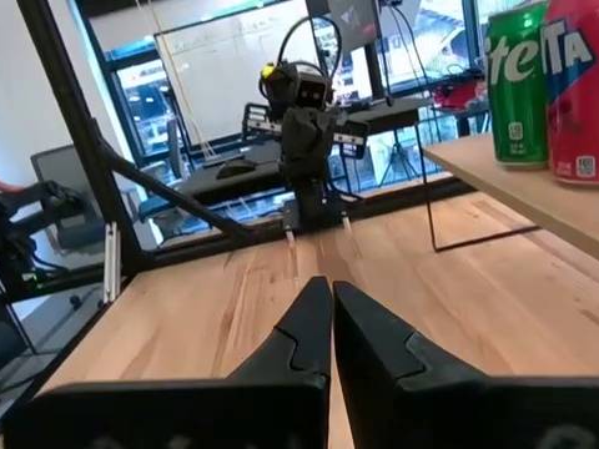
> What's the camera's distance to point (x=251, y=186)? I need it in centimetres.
114.9 centimetres
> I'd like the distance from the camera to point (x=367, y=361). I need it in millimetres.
71 millimetres
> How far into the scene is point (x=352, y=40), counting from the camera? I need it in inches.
50.3 inches
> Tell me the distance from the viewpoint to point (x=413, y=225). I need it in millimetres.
674 millimetres
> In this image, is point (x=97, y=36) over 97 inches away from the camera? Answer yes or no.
yes
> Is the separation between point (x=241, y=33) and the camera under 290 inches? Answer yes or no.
yes
